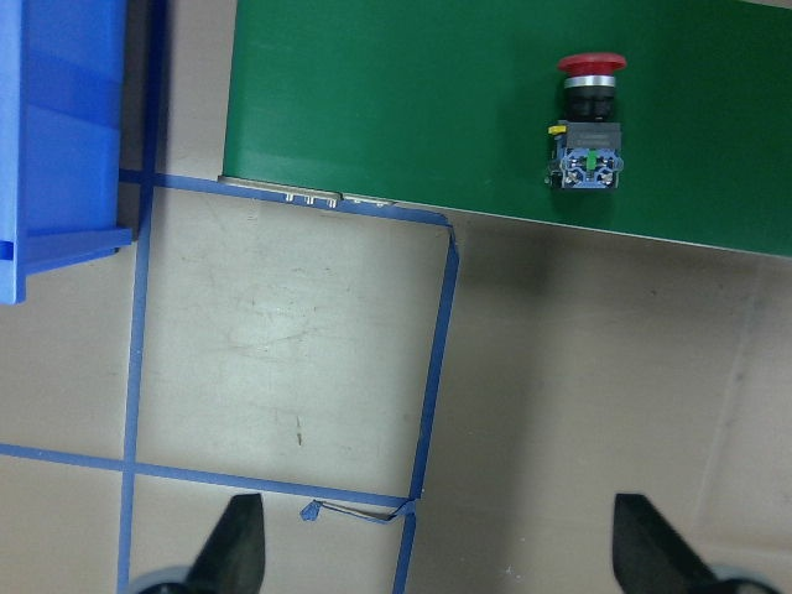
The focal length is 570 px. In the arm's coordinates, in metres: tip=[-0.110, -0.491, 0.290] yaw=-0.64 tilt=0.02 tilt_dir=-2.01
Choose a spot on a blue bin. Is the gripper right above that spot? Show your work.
Blue bin: at (62, 56)
Spot straight below the gripper: (416, 323)
Gap right in the image ~ -0.210 m
Gap up in the image ~ 0.183 m
Image right, in the arm's axes = (cos(yaw), sin(yaw)) = (cos(-0.64), sin(-0.64)) = (0.802, -0.597)
Image up, in the arm's axes = (-sin(yaw), cos(yaw)) = (0.597, 0.802)
Move = gap right * image right + gap up * image up = -0.210 * (0.802, -0.597) + 0.183 * (0.597, 0.802) = (-0.059, 0.272) m
Goal = tip + move = (-0.110, -0.491) + (-0.059, 0.272) = (-0.169, -0.219) m
Distance to move = sqrt((-0.059)**2 + 0.272**2) = 0.278 m
Lined up (within 0.02 m)? 0.278 >= 0.02, so no
